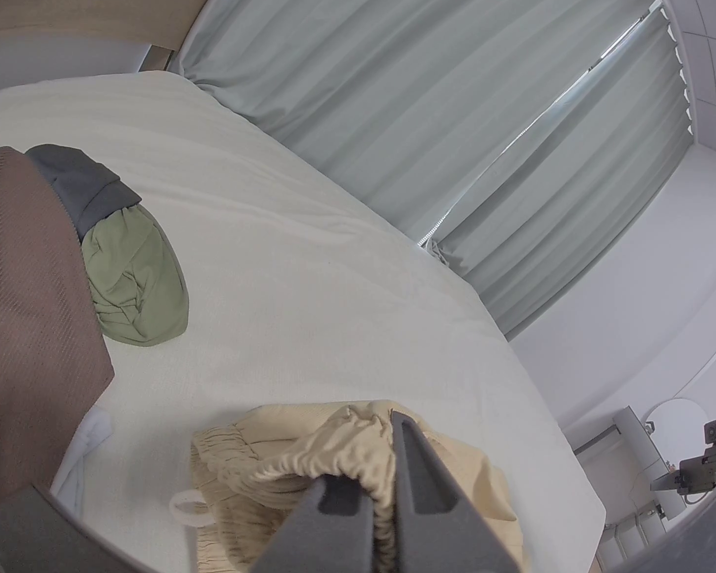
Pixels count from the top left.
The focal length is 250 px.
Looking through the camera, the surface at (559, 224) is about 1.38 m away.
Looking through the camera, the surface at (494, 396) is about 0.57 m away.
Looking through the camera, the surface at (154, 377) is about 0.17 m away.
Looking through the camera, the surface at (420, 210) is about 1.24 m away.
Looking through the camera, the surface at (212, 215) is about 0.35 m away.
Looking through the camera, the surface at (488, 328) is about 1.08 m away.
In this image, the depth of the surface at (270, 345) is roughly 0.27 m.
